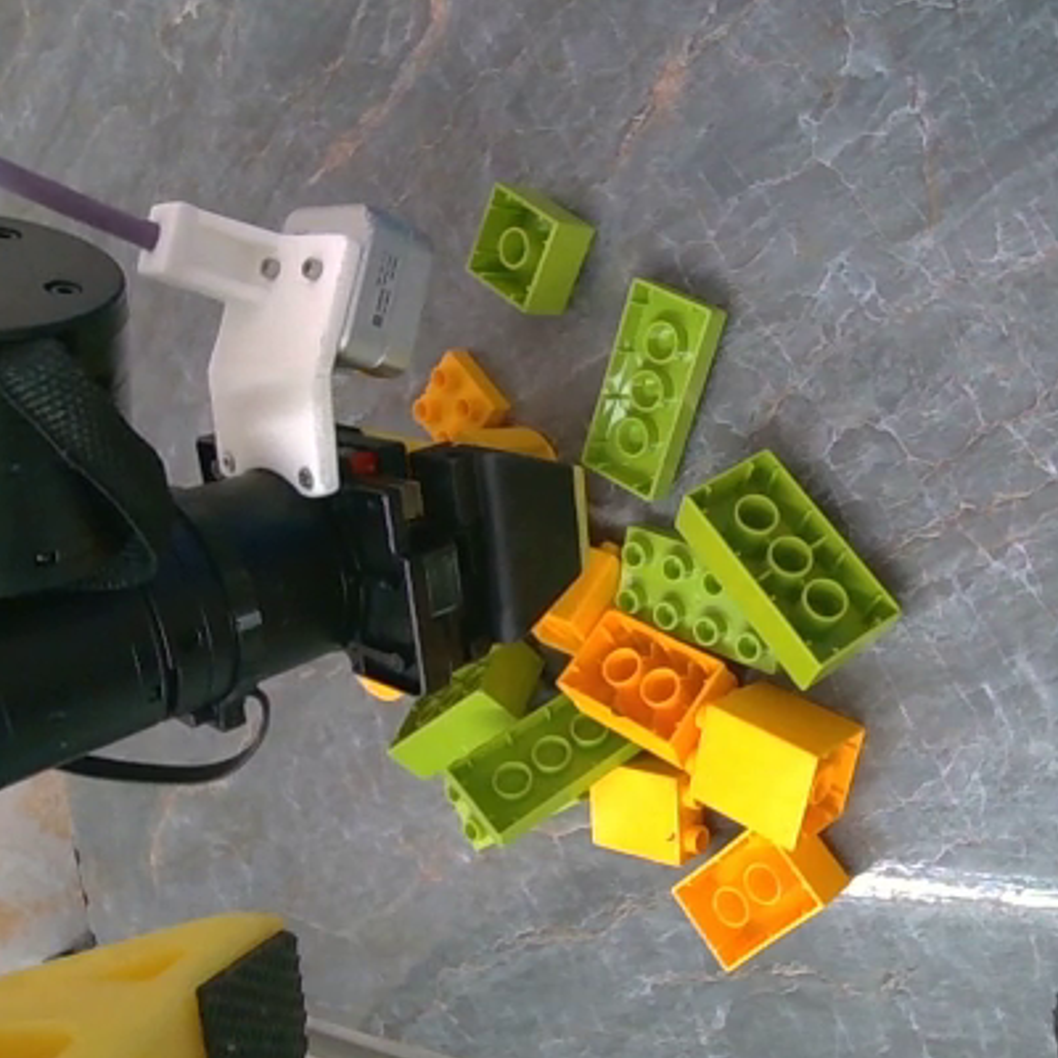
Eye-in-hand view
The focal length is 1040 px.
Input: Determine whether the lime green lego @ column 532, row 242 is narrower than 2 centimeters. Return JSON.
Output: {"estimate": false}
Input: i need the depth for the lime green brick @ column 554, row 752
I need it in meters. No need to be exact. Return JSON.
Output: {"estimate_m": 0.35}
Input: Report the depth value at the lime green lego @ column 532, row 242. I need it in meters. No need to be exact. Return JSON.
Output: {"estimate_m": 0.34}
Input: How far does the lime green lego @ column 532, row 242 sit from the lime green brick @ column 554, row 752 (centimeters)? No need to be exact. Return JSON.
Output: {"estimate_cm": 17}
